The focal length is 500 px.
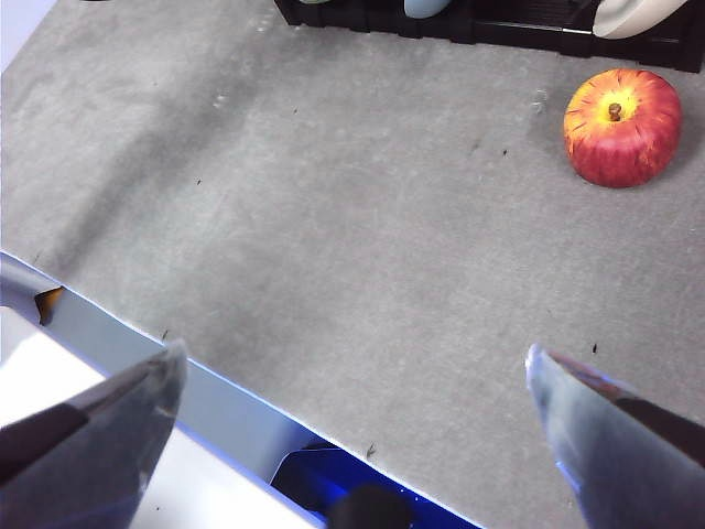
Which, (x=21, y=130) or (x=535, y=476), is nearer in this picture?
(x=535, y=476)

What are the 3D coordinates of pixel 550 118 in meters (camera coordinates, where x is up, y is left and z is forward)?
(0.114, -0.149, 0.394)

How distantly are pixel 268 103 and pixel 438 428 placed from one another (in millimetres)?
367

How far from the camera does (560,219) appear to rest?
0.360 meters

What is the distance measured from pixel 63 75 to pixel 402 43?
50.4 cm

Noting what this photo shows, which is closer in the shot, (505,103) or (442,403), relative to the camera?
(442,403)

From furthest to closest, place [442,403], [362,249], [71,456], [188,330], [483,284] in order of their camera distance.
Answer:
[188,330] > [362,249] > [483,284] > [442,403] > [71,456]

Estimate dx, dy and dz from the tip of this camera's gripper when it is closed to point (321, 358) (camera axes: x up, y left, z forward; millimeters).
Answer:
(-48, 31, 251)

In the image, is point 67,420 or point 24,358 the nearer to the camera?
point 67,420

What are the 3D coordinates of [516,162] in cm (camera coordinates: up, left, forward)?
(7.9, -12.1, 39.0)

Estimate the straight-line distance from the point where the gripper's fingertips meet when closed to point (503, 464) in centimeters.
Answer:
22.3

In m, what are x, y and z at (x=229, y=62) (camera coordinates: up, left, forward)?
(0.230, 0.151, 0.571)

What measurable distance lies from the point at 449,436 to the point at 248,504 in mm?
154

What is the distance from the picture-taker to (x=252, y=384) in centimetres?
39.7

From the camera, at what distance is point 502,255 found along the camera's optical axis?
0.365m

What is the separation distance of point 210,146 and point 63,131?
0.827 feet

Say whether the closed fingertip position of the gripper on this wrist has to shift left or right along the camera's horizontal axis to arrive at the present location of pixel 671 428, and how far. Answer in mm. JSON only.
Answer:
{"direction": "right", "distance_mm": 56}

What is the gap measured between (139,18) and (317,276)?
1.679 ft

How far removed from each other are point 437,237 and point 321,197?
0.118 metres

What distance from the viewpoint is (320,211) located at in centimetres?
44.0

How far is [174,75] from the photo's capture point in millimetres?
600

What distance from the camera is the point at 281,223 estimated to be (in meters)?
0.450

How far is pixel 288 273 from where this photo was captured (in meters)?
0.426

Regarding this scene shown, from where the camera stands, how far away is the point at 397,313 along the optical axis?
0.376 m

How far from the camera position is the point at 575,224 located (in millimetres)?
354

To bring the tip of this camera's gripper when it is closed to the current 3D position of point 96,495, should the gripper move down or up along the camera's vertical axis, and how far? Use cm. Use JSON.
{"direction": "down", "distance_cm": 1.7}

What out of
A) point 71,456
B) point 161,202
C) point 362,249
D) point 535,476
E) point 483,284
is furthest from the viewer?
point 161,202
